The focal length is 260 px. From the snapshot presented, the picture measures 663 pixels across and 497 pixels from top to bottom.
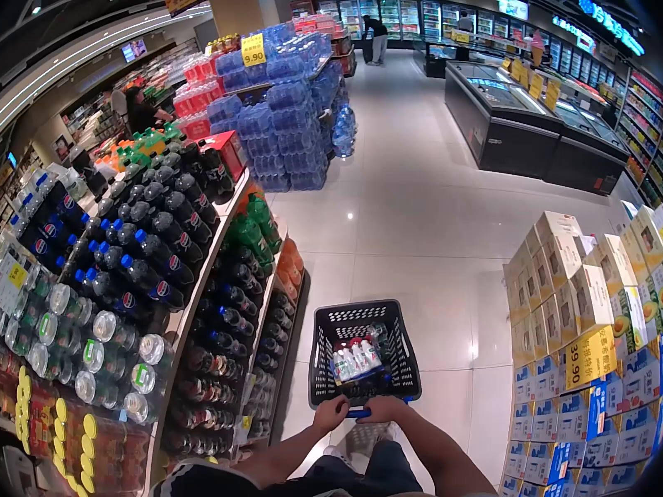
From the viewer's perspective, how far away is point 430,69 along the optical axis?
12.671ft

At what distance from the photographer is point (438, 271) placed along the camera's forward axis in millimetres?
1627

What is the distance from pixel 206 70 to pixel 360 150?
1.72 metres

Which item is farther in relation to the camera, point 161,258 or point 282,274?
point 282,274

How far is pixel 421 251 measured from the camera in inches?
67.74

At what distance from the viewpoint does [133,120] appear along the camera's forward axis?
165.4 centimetres

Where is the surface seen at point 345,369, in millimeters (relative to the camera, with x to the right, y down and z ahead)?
(65, 525, 1016)

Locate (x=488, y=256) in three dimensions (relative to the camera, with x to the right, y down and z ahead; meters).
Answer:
(1.137, 0.063, 1.599)

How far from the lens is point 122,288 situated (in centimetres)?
50.9

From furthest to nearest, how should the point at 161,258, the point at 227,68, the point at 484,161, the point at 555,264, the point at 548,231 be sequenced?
the point at 484,161
the point at 227,68
the point at 548,231
the point at 555,264
the point at 161,258

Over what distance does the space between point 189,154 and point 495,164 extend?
2.47m

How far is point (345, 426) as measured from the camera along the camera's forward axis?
1.11 metres

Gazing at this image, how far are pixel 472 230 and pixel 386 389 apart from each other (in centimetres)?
135.6

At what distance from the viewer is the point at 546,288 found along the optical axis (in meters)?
0.94

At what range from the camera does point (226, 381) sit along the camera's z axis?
784mm

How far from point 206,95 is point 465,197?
2.40 m

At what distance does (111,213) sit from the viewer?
587mm

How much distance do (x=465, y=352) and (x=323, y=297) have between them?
0.95 metres

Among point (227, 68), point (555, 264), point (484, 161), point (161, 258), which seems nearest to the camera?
point (161, 258)

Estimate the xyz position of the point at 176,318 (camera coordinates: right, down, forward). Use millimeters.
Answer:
(-469, 216, 653)

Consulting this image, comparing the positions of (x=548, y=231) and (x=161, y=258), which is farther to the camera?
(x=548, y=231)

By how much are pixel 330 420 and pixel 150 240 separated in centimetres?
64.1

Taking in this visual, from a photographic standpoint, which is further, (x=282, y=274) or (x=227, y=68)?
(x=227, y=68)
